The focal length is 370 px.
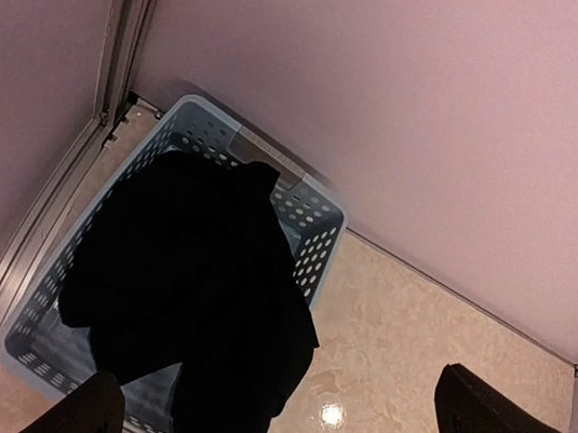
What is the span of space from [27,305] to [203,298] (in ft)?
0.463

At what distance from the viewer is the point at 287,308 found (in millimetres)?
320

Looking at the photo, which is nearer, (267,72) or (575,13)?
(575,13)

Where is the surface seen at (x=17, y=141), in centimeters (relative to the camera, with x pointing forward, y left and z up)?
(24.5, 21.7, 5.8)

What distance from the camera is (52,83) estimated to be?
0.252m

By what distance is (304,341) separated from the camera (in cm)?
30.9

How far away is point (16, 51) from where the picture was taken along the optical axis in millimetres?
175

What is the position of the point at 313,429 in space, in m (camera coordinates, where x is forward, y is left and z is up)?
(0.380, -0.030, -0.240)

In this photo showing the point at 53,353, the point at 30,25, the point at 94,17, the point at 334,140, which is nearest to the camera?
the point at 30,25

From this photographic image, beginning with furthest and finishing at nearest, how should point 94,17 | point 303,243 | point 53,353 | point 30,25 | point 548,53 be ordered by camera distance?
point 303,243 → point 53,353 → point 94,17 → point 548,53 → point 30,25

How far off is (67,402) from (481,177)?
1.281ft

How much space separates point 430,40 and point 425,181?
172mm

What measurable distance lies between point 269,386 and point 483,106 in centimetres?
29.4

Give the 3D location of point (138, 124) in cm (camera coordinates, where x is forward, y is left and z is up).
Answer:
(42.0, 18.0, 11.0)

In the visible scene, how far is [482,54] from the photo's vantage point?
25.0 centimetres

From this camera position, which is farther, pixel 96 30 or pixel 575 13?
pixel 96 30

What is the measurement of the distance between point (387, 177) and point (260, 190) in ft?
0.459

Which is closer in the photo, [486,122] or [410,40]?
[410,40]

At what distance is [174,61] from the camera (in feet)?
1.146

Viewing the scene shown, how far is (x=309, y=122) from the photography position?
372mm

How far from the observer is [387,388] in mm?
446

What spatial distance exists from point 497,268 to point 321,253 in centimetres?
29.4

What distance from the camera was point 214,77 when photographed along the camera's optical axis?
1.166 feet
